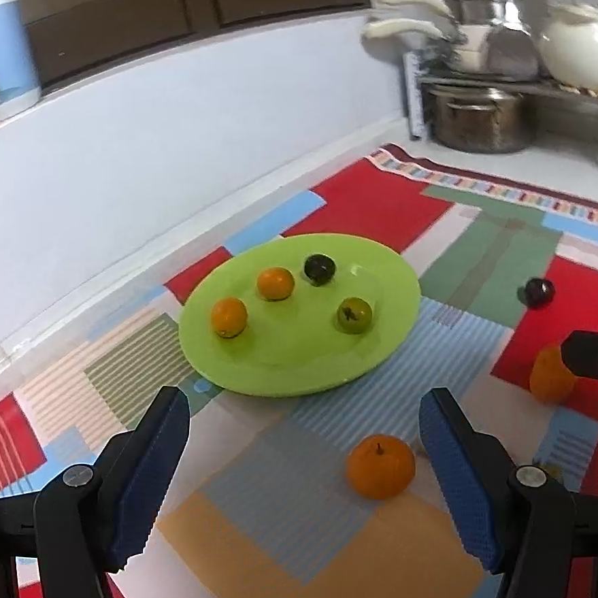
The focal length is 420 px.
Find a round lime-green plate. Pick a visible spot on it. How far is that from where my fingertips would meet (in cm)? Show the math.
Where the fingertips would meet: pixel (303, 394), depth ≈ 13.1 cm
Round lime-green plate: pixel (292, 347), depth ≈ 34.5 cm
Forward = object depth - fingertip depth = 34.5 - 13.1 = 21.4 cm
Right of the fingertips ≈ -1.0 cm
Down from the fingertips ≈ 1.7 cm
Straight-line distance = sqrt(forward^2 + right^2 + down^2) = sqrt(21.4^2 + (-1.0)^2 + 1.7^2) = 21.5 cm
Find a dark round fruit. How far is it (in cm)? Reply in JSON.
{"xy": [318, 268], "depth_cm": 39.6}
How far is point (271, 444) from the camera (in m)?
0.277
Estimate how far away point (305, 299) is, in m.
0.394
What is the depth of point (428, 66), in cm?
63.8
